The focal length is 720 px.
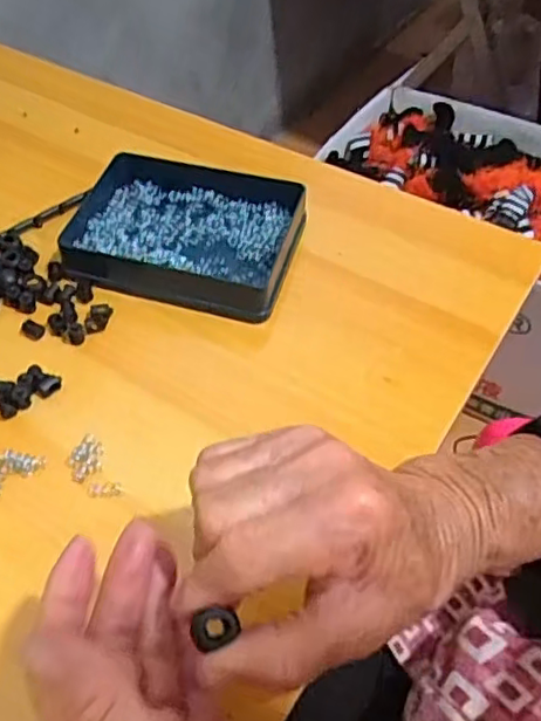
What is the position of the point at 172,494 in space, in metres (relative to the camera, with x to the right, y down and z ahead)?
(-0.053, 0.071, 0.384)

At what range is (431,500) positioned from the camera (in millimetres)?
300

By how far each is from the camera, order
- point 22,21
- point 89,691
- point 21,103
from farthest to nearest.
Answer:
point 22,21, point 21,103, point 89,691

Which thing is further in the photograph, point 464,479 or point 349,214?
point 349,214

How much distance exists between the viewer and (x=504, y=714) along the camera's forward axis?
0.319 metres

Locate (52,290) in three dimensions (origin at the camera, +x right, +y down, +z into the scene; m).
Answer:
(-0.146, -0.046, 0.463)

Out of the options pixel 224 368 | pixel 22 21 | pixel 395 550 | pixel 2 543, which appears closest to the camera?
pixel 395 550

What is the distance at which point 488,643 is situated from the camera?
35.5cm

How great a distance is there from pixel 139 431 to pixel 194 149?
0.906 feet

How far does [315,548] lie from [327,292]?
25.7 cm

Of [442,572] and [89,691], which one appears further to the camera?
[442,572]

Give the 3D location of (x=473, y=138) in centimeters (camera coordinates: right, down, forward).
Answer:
(28.5, -31.6, 103.6)

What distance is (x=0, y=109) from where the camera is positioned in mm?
599

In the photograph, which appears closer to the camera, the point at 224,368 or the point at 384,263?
the point at 224,368

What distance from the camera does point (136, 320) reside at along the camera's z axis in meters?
0.460

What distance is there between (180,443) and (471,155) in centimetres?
71.2

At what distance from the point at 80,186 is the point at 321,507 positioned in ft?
1.266

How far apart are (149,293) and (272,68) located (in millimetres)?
900

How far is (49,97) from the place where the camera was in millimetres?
614

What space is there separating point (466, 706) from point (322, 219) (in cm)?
31.9

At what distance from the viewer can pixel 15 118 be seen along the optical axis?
59.3 centimetres

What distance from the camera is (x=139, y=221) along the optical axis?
50.7 cm

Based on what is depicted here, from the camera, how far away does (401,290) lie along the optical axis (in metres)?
0.486
